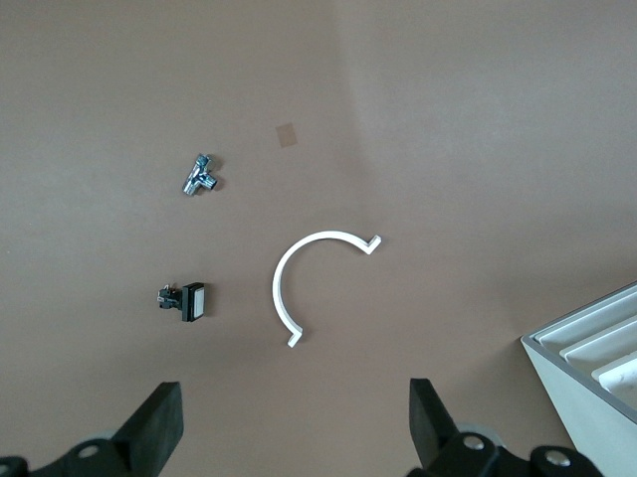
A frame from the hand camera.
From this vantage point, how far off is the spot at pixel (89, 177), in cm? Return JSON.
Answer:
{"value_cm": 54.7}
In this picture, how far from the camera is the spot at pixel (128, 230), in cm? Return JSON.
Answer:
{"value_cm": 55.4}
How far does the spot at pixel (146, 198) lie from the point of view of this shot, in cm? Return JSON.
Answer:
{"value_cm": 54.8}
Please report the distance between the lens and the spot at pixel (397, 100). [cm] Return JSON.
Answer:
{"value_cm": 52.5}
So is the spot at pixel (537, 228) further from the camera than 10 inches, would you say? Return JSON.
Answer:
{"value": true}
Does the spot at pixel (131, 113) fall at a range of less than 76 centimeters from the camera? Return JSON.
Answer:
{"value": true}
